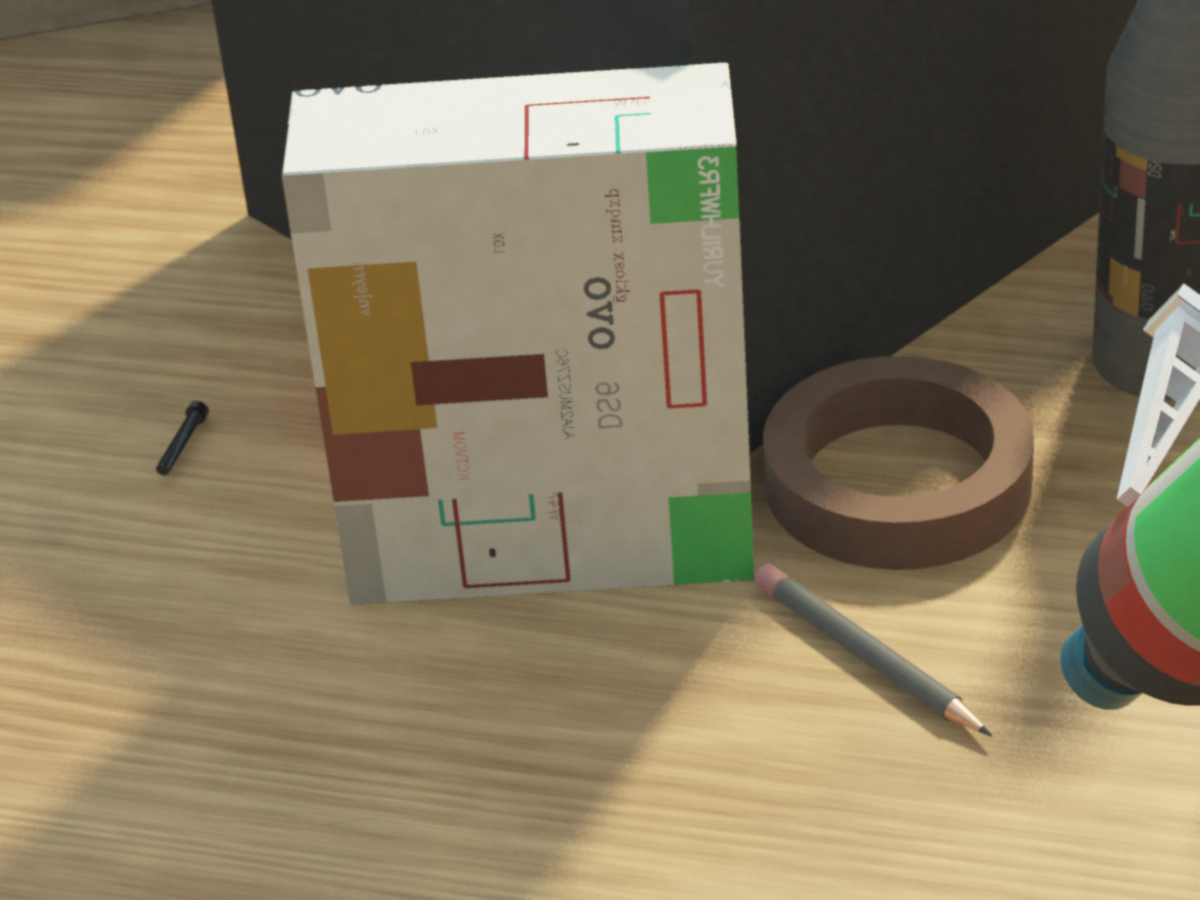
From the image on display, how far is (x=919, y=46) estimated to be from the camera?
113.8 cm

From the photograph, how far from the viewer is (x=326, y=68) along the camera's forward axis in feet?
4.015

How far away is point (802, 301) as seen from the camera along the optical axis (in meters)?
1.153

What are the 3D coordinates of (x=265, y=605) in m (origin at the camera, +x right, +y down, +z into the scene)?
(-0.130, 0.061, 1.116)

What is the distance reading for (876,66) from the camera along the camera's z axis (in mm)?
1123

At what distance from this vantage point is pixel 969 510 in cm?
109.7

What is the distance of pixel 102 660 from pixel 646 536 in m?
0.214

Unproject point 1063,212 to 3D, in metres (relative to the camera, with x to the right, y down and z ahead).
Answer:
(0.205, -0.105, 1.270)

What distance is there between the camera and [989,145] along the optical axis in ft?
3.952

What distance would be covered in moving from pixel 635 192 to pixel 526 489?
0.453 ft

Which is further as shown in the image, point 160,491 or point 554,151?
point 160,491

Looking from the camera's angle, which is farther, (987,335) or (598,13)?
(987,335)

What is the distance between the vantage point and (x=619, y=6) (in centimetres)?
105.5

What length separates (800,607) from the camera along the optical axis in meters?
1.084

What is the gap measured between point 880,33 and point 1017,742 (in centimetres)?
28.4

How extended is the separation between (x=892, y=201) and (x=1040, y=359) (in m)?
0.100

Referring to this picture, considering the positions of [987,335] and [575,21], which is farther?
[987,335]
